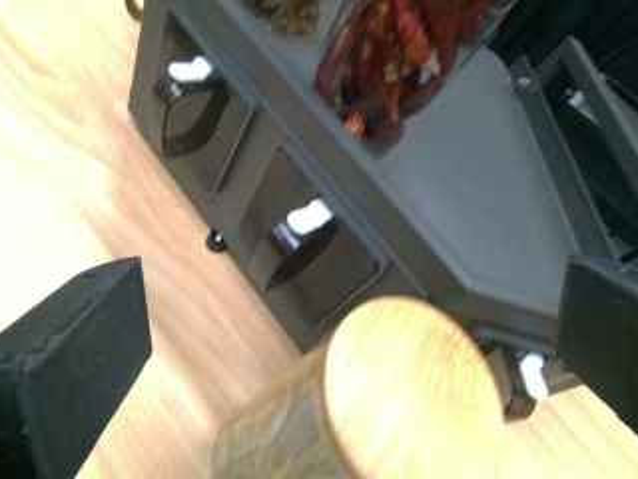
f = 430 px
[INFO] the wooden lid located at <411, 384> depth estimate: 13.8 cm
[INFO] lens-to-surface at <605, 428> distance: 38.5 cm
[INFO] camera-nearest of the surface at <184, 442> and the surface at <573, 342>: The surface at <573, 342>
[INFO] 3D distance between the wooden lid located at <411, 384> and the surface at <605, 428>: 35.3 cm
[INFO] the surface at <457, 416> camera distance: 13.9 cm
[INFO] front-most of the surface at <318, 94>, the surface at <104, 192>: The surface at <318, 94>
